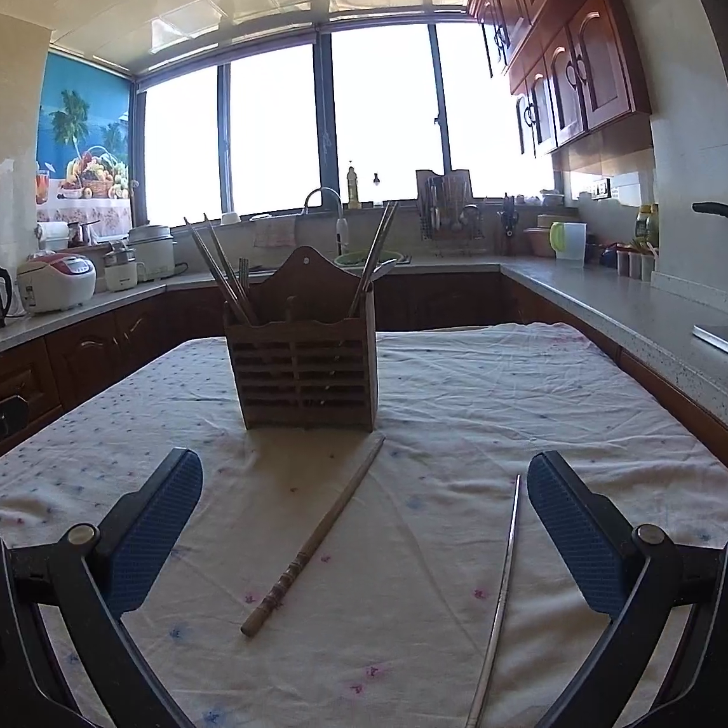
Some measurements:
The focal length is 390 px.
Relative to the camera, the slatted brown wooden utensil holder sits at a depth of 380mm.
